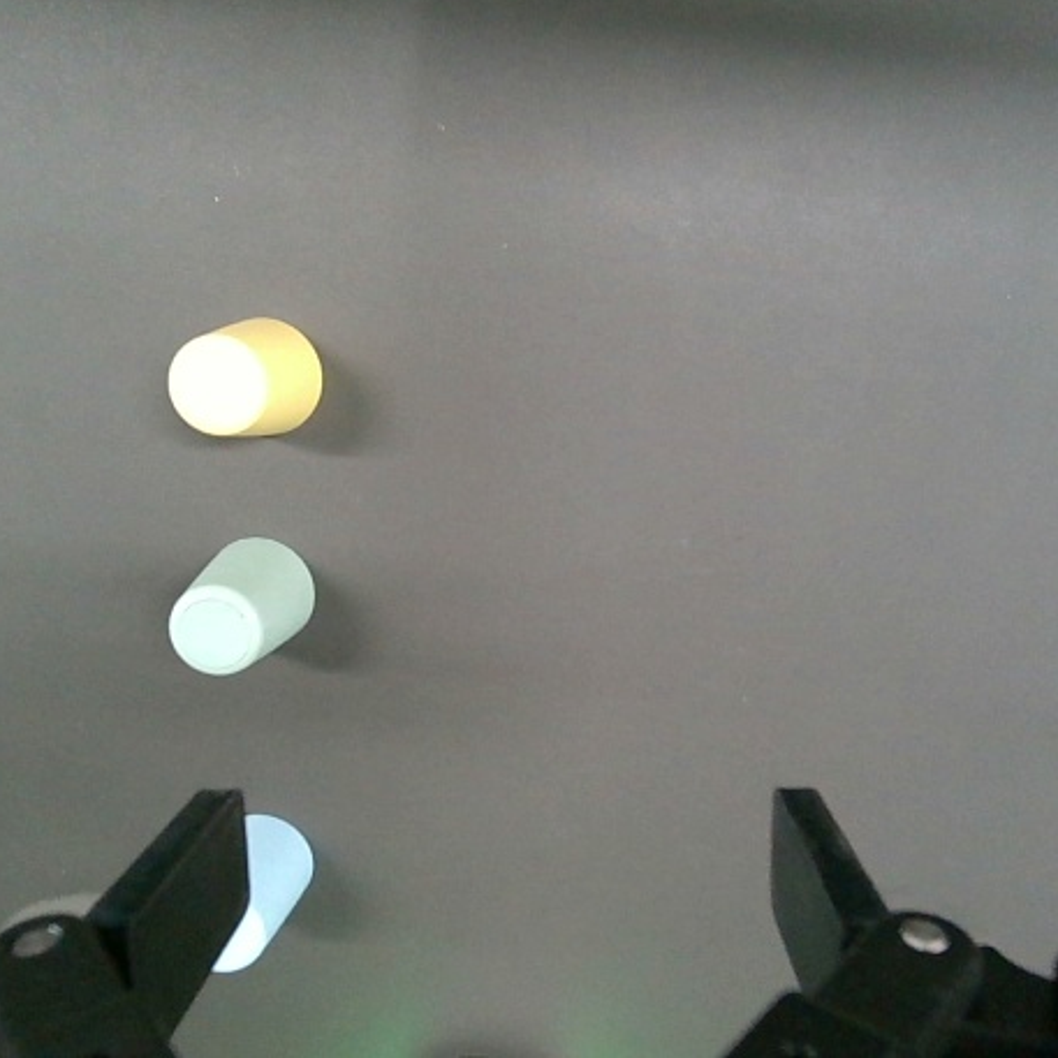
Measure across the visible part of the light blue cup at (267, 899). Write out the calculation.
True size ≈ 9.9 cm
Edges: (255, 960), (285, 819)
Apparent size = √((285 - 255)² + (960 - 819)²) = 144 px
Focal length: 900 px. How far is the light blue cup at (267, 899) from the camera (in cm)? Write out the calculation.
Distance from the camera = focal length × true size / apparent size = 900 × 9.9 / 144 = 61.9 cm
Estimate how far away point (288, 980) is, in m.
0.675
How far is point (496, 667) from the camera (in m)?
0.623
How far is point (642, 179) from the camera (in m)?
0.557
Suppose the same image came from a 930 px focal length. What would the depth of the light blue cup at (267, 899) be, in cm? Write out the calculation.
Distance from the camera = focal length × true size / apparent size = 930 × 9.9 / 144 = 63.9 cm
